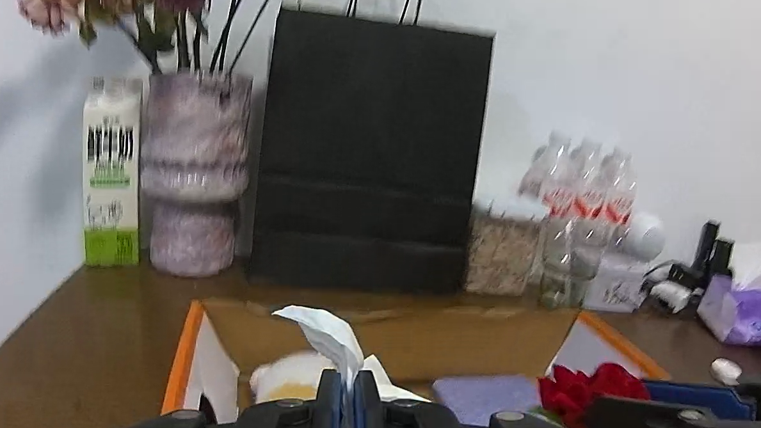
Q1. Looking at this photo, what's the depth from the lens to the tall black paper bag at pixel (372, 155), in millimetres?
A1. 536 millimetres

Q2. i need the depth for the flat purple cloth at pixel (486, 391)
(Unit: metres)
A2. 0.372 metres

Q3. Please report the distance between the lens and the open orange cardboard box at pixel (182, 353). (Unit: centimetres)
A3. 26.5 centimetres

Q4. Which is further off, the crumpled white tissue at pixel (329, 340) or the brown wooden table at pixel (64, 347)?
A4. the brown wooden table

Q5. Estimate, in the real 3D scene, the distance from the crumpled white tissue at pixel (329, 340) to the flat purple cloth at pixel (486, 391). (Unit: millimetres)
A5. 257 millimetres

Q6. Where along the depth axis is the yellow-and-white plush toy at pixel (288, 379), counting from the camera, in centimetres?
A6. 29.4 centimetres

